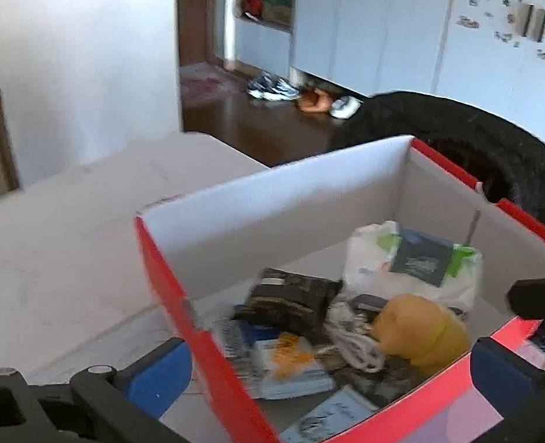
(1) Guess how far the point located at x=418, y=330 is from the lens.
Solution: 26.3 cm
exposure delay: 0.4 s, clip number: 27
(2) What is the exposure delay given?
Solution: 0.4 s
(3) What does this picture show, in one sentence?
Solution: An open box with red edges and a pale inside sits on a pale table holding various packets and other items, with gripper fingers at the lower edges and some shoes on the floor in the background.
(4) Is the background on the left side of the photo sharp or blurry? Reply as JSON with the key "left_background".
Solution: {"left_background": "blurry"}
